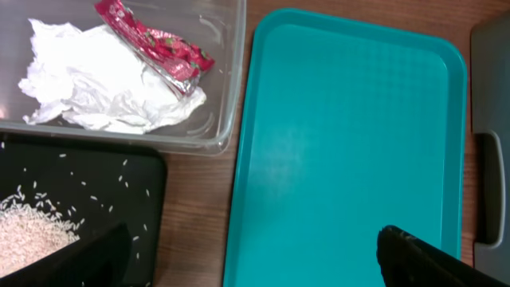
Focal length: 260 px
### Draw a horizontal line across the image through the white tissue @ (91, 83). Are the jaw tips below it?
yes

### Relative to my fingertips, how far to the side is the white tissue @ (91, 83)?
left 17.7 cm

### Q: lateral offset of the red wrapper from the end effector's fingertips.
left 8.5 cm

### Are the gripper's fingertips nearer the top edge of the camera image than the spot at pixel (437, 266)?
yes

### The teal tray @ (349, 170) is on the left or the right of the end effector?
right

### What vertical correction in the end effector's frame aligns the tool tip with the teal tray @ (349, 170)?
down 10.8 cm

